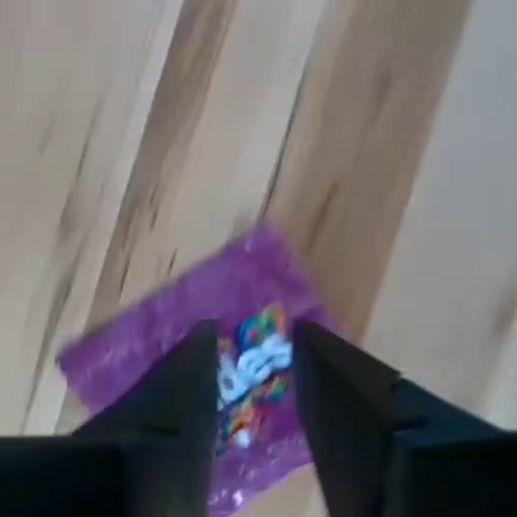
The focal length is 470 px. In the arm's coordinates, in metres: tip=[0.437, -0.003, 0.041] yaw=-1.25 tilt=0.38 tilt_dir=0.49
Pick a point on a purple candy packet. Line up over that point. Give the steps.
Purple candy packet: pixel (158, 328)
Going straight down, the gripper lands at: (261, 322)
Gap right in the image ≈ -0.034 m
Gap up in the image ≈ -0.003 m
Image right, in the arm's axes = (cos(yaw), sin(yaw)) = (cos(-1.25), sin(-1.25)) = (0.315, -0.949)
Image up, in the arm's axes = (-sin(yaw), cos(yaw)) = (0.949, 0.315)
Move = gap right · image right + gap up · image up = -0.034 · (0.315, -0.949) + (-0.003) · (0.949, 0.315) = (-0.014, 0.031) m
Target = tip + move = (0.437, -0.003) + (-0.014, 0.031) = (0.423, 0.028) m
Length of the move = √((-0.014)² + 0.031²) = 0.034 m
Already lined up (within 0.02 m)? 0.034 ≥ 0.02, so no
